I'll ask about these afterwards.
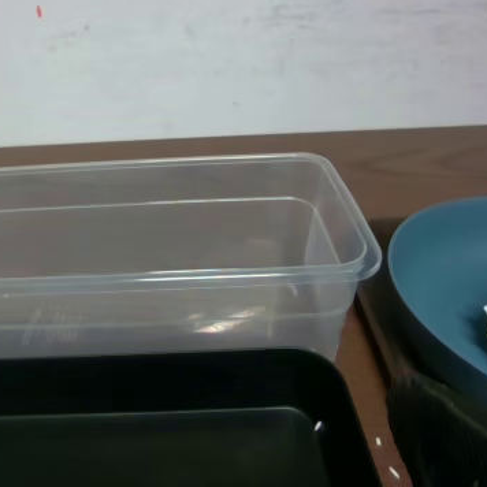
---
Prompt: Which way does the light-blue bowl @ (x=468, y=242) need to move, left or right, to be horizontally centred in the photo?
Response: left

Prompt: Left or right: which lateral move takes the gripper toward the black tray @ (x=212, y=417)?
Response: right

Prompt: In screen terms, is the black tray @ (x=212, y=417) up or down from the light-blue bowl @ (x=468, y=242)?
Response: down

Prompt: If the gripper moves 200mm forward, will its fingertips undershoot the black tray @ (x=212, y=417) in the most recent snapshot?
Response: No.

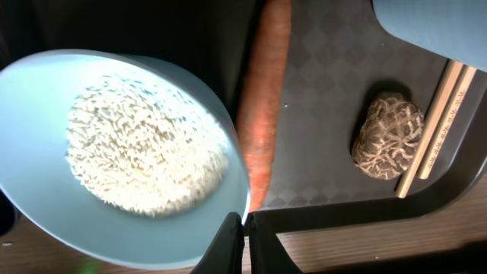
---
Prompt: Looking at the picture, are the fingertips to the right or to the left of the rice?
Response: right

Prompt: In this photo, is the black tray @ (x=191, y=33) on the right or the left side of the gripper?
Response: left

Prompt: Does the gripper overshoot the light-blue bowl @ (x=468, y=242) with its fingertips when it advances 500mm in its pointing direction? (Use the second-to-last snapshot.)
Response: Yes.

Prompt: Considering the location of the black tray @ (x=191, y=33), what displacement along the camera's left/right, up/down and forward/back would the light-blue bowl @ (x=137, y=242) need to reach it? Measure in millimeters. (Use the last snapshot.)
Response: right: 34 / up: 118 / back: 11

